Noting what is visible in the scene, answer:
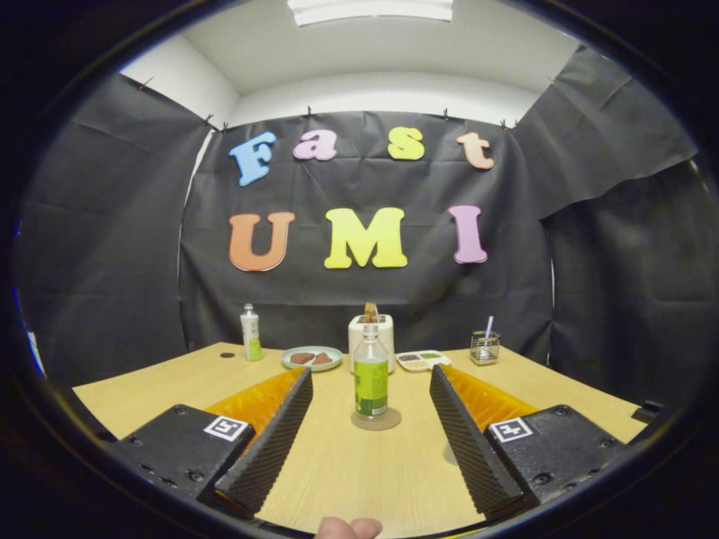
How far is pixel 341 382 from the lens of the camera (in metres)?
0.529

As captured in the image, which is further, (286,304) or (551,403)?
(286,304)

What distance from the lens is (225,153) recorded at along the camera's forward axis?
3.296 ft

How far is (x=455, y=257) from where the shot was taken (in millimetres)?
932

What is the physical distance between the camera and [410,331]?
0.907m

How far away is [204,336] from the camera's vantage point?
2.878ft

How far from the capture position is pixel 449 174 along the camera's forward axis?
37.71 inches

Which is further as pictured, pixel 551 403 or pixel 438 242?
pixel 438 242

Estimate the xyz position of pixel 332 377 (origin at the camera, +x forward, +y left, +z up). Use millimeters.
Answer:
(565, 74, -320)

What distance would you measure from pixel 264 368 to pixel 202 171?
111.7cm

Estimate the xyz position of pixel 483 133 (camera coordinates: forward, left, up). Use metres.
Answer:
(0.971, -0.649, 0.855)

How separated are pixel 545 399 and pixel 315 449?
16.69 inches

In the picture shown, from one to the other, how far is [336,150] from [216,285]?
876 mm

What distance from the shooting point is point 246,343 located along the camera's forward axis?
66.5 cm

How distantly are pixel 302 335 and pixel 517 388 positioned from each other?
2.534ft

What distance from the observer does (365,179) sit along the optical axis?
0.979 m

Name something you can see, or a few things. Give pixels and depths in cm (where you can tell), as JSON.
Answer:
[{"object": "white toaster", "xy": [357, 337]}, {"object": "clear bottle", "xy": [371, 385]}, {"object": "round coaster", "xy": [377, 422], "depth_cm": 32.2}, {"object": "plate", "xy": [311, 358], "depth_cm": 71.0}, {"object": "wire holder", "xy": [484, 347]}, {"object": "divided tray", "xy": [423, 360], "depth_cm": 63.7}]

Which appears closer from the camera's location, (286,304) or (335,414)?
(335,414)
